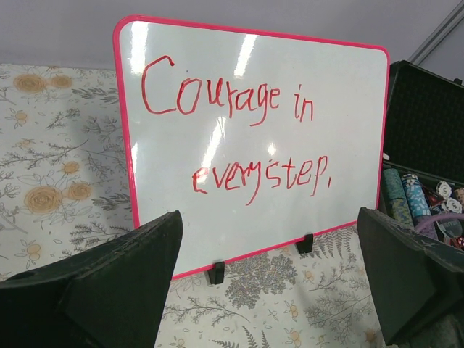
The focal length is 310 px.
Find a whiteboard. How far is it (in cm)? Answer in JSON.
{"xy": [254, 105], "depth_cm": 40.0}
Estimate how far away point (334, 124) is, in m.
0.48
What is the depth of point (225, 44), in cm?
36.1
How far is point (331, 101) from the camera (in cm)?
46.9
